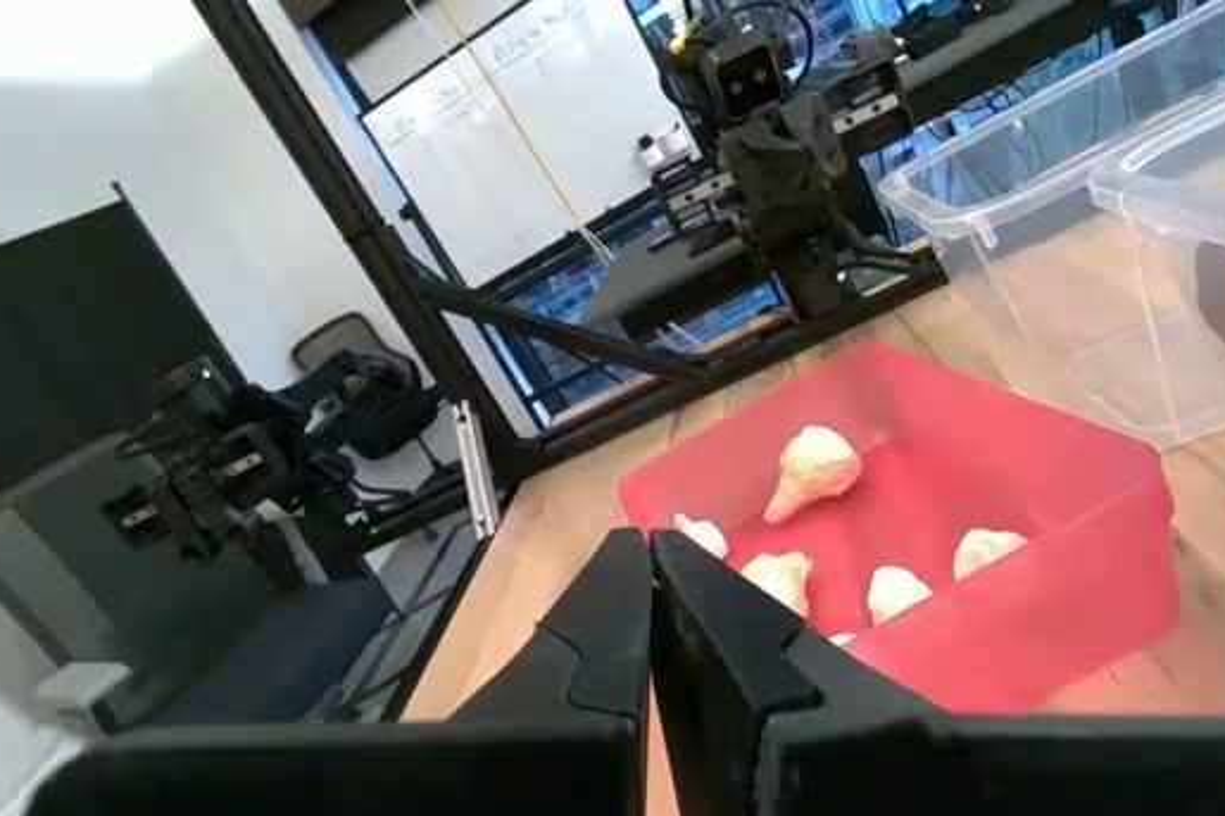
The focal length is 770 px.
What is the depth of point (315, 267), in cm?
346.9
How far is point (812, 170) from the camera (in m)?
0.506
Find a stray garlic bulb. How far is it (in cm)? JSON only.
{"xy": [821, 462], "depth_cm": 46.2}
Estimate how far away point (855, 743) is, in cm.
4.4
